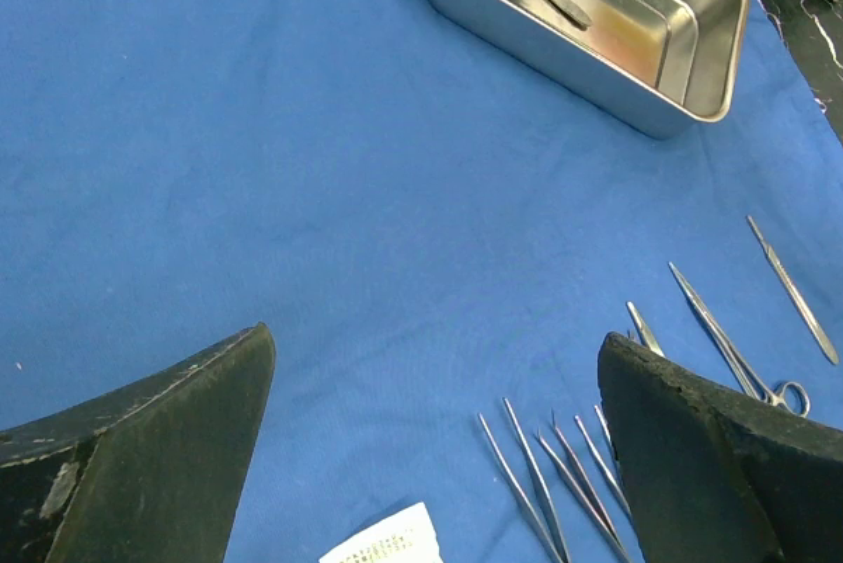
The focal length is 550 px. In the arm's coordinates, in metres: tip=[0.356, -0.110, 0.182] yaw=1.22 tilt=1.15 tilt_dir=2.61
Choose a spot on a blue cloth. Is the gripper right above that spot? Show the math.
Blue cloth: pixel (250, 132)
Where the gripper would land: (324, 378)
Offset right in the picture ~ -0.050 m
Offset up in the picture ~ 0.135 m
Picture right, in the arm's axes = (cos(yaw), sin(yaw)) = (cos(1.22), sin(1.22)) = (0.344, 0.939)
Picture up, in the arm's axes = (-sin(yaw), cos(yaw)) = (-0.939, 0.344)
Move = offset right * picture right + offset up * picture up = -0.050 * (0.344, 0.939) + 0.135 * (-0.939, 0.344) = (-0.144, -0.001) m
Target = tip + move = (0.356, -0.110) + (-0.144, -0.001) = (0.212, -0.111) m
Length of the move = sqrt((-0.144)**2 + (-0.001)**2) = 0.144 m
Lined up (within 0.02 m)? 0.144 >= 0.02, so no
